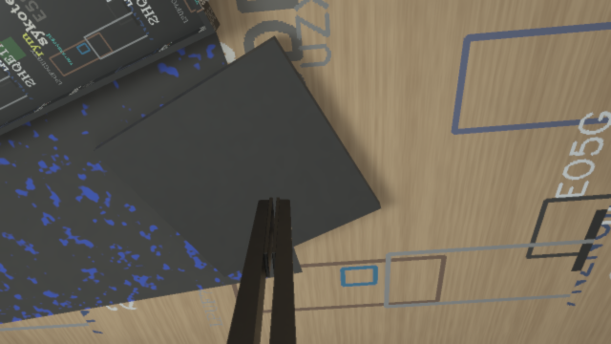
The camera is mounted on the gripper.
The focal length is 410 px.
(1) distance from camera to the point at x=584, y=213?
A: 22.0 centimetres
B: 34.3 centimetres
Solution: A
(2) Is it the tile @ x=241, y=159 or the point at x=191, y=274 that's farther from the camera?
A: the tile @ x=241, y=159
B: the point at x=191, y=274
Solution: B
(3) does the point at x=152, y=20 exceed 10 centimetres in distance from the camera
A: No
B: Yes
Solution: B
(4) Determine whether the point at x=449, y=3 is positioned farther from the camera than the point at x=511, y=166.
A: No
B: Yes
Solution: A
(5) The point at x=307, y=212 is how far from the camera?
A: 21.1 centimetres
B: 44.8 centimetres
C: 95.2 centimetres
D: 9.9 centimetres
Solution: A
